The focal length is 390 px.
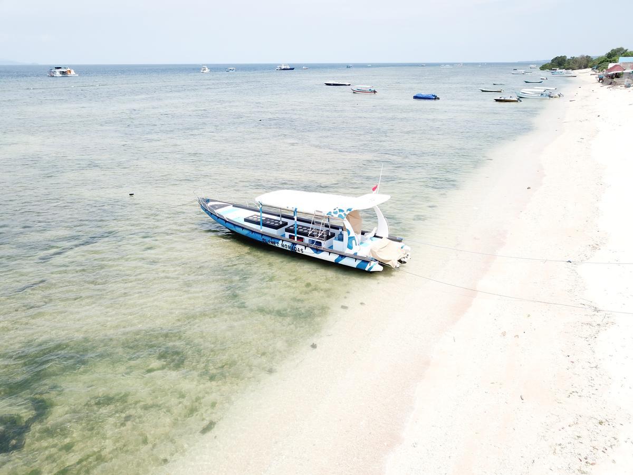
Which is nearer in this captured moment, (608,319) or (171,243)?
(608,319)

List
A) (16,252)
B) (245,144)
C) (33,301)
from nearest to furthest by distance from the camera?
(33,301), (16,252), (245,144)

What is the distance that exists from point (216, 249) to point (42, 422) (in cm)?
1235

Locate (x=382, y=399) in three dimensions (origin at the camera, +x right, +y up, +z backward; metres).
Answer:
(2.07, -5.09, -12.30)

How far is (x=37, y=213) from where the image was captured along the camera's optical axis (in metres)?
27.0

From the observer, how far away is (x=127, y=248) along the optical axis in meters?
22.5

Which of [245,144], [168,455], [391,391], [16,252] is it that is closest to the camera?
[168,455]

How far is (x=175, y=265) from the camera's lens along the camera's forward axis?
818 inches

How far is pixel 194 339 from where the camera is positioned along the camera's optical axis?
1519 cm

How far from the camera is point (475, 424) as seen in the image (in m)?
11.2

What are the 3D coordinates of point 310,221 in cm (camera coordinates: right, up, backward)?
(-33, 95, -2300)

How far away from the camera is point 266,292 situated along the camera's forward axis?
18422mm

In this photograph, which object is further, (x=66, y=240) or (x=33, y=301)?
(x=66, y=240)

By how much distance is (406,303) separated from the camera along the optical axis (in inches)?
681

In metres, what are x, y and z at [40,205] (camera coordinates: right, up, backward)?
(-20.11, 2.37, -28.53)

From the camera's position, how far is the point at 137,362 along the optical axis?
1397 cm

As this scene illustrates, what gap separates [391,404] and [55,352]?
40.1 ft

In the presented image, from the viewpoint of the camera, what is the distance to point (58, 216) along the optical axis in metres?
26.6

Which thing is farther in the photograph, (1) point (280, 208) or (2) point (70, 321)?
(1) point (280, 208)

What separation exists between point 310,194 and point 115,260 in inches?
441

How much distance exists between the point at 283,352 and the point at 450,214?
17.4m

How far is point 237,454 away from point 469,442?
6316 mm

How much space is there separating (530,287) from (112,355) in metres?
17.7
